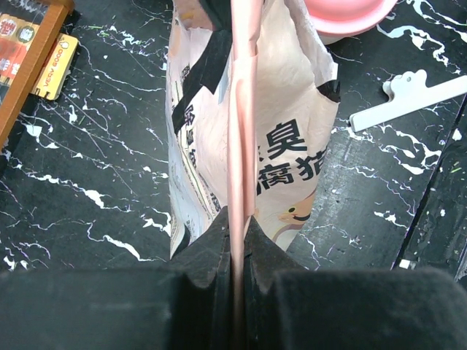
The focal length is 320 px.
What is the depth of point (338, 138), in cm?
37.1
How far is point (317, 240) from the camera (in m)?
0.36
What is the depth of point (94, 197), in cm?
36.5
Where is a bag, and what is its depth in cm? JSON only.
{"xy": [298, 87], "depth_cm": 14.1}
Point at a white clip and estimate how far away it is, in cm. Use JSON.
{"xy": [412, 96], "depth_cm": 36.3}
